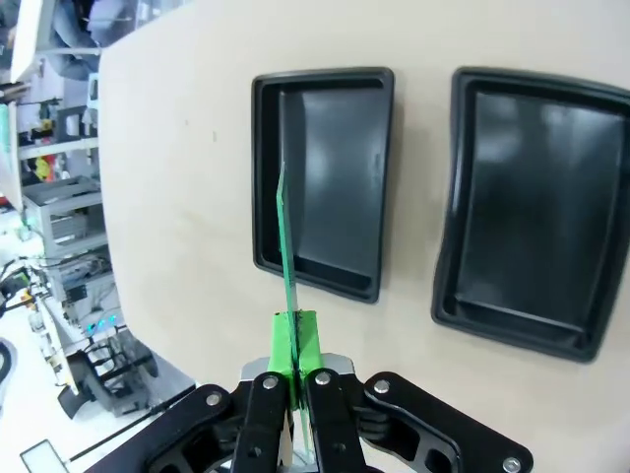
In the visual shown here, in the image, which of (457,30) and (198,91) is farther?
(198,91)

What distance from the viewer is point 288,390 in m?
0.105

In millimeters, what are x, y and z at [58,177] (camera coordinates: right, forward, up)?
(-2594, 2903, 660)

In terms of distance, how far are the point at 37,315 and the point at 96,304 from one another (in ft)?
2.488

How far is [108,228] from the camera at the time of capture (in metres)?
0.630

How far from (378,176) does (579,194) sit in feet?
0.504

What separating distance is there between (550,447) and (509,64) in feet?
1.117

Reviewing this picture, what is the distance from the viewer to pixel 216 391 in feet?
0.325

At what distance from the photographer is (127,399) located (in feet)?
9.370

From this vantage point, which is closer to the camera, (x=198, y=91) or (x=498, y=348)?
(x=498, y=348)

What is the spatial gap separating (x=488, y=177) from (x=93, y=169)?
300.3cm

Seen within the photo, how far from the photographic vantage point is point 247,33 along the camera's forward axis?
333 mm

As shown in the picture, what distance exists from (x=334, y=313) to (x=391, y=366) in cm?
7.9

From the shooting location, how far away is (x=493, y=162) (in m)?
0.236

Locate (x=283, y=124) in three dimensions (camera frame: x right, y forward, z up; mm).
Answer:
(-31, 331, 114)

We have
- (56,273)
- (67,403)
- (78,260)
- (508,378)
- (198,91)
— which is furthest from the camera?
(67,403)

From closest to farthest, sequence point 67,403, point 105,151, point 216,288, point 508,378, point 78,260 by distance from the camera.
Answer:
1. point 508,378
2. point 216,288
3. point 105,151
4. point 78,260
5. point 67,403

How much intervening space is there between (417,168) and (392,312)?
0.133 meters

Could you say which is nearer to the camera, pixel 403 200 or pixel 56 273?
pixel 403 200

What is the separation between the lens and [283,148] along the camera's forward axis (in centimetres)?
33.9

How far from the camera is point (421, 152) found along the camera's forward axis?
0.269 meters

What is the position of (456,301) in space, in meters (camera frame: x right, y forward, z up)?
(0.114, 0.274, -0.047)

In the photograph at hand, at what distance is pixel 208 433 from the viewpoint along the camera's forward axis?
8.9 centimetres
